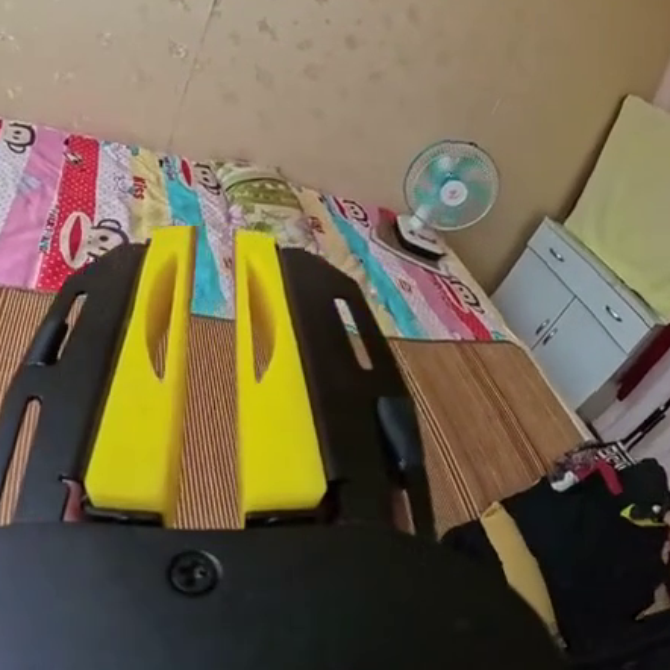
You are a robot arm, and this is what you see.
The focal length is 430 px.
Input: Give the depth of point [497, 75] relative to the camera.
Output: roughly 1.61 m
Input: How far away does point [55, 8] sit from the point where this was shot?
Output: roughly 0.82 m
Input: How far away from the viewer does point [502, 137] sit?
Output: roughly 1.87 m
Input: Let me know the depth of point [525, 502].
Output: roughly 0.75 m
